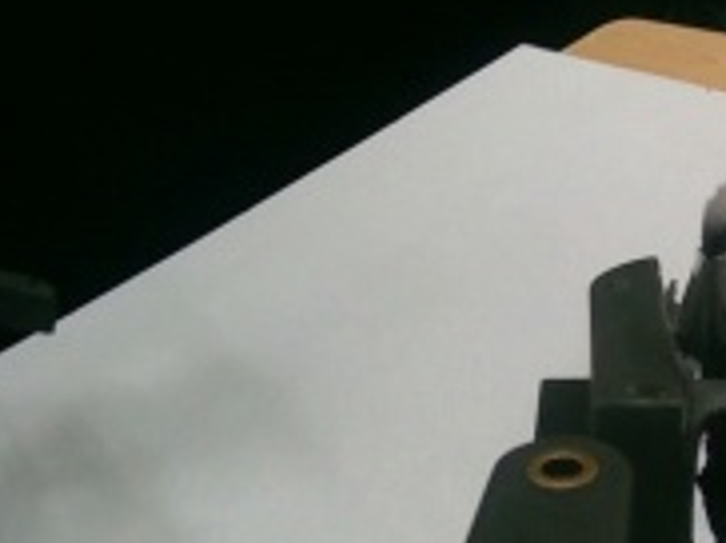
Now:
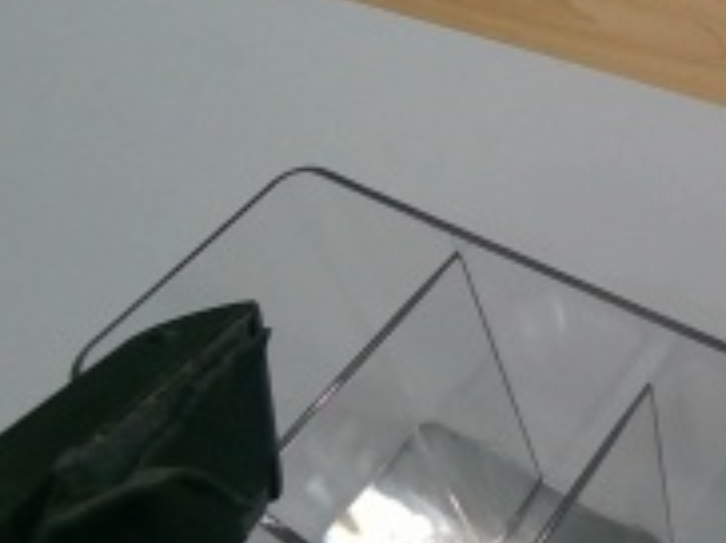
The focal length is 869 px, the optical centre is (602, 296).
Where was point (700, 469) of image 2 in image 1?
out of view
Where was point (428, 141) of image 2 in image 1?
out of view
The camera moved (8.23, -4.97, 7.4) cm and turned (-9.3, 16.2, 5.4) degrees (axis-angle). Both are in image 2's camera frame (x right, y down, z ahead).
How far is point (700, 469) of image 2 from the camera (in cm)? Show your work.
Match in image 1: out of view, so can't triangulate
Estimated depth ≈ 17.8 cm
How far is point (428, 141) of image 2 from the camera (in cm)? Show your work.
Match in image 1: out of view, so can't triangulate
Estimated depth ≈ 33.3 cm
